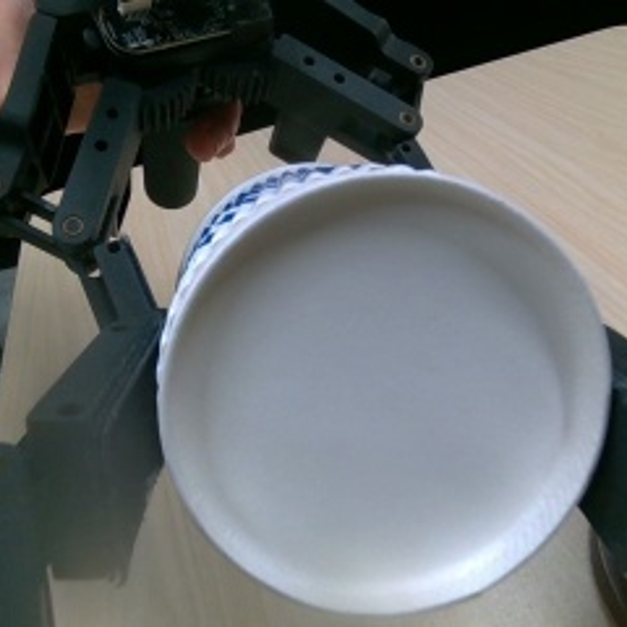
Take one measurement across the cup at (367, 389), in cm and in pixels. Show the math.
True size ≈ 6.1 cm
Edge pixels: (160, 389), (610, 389)
Size in the image = 610 - 160 = 450 px
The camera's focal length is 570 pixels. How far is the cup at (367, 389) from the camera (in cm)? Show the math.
Depth = focal length * true size / size in the image = 570 * 6.1 / 450 = 7.7 cm
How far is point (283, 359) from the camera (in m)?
0.077
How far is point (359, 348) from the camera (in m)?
0.077
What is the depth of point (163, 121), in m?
0.160
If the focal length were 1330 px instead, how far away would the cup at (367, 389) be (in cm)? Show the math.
Depth = focal length * true size / size in the image = 1330 * 6.1 / 450 = 18.0 cm
